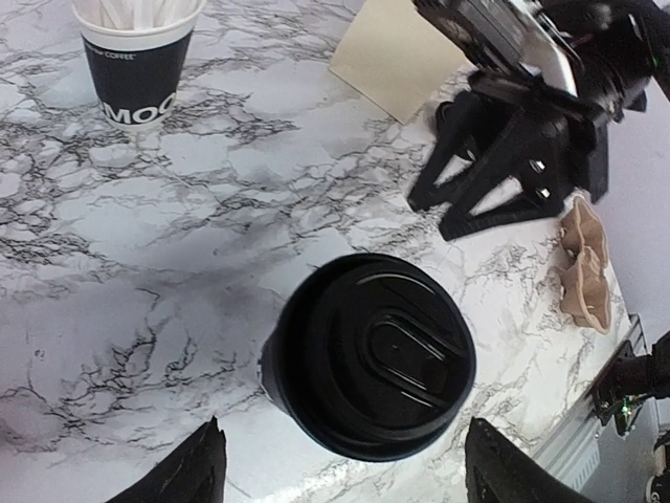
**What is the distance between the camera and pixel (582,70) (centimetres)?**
It's roughly 15 centimetres from the lens.

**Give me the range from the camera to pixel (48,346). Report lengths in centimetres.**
Somewhere near 17 centimetres.

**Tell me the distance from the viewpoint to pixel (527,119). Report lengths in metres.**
0.15 metres from the camera.

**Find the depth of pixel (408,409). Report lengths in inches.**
Roughly 5 inches from the viewpoint.

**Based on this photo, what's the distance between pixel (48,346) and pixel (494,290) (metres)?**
That's roughly 0.40 metres.

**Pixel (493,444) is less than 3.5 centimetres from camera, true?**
No.

